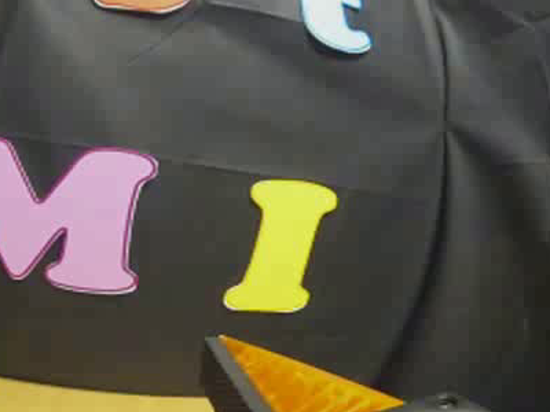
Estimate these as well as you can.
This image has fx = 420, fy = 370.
[request] Roughly how much farther back than pixel (8, 143) is pixel (175, 110)?
[reply] 4.7 inches
[request] Please compare pixel (235, 397) and pixel (77, 404) and say which is nearer to the camera.
[reply] pixel (235, 397)
[request] Check whether the distance from the camera to pixel (387, 271) is below 60 inches. Return a boolean.
[reply] true
[request] Estimate, in the real 3D scene, the distance from pixel (175, 110) to pixel (107, 371).
[reply] 21.8 inches
[request] how far pixel (387, 271) from pixel (120, 95)
[reply] 26.8 inches
[request] Please determine how far apart pixel (235, 397) and pixel (77, 404) are.
[reply] 28.7 inches
